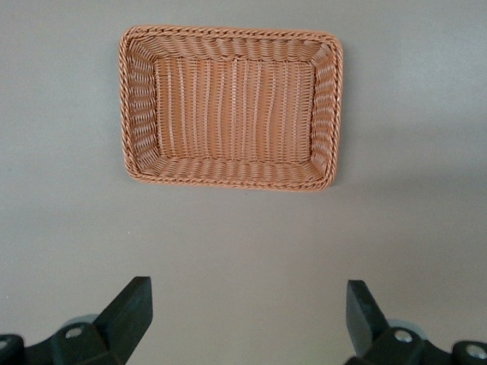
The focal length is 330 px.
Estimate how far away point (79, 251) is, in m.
0.64
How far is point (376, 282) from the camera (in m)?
0.63
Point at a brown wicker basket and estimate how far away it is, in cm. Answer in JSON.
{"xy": [230, 108], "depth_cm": 58.1}
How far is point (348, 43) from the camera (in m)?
0.55
